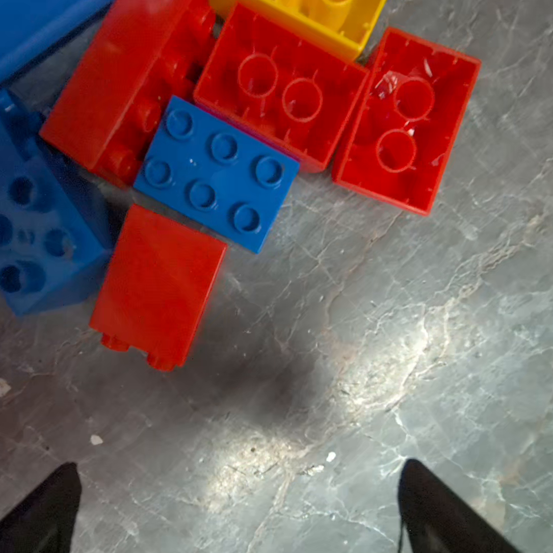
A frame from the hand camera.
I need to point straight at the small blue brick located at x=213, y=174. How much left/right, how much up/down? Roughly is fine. To point right at the small blue brick located at x=213, y=174, I need to shift 8 mm to the left and 67 mm up.
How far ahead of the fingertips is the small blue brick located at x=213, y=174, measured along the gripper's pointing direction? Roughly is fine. Moving straight along its axis, the tool tip reaches the level of the small blue brick located at x=213, y=174 after 55 mm.
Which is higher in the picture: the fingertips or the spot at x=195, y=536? The fingertips are higher in the picture.
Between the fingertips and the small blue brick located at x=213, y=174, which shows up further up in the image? The small blue brick located at x=213, y=174 is further up in the image.
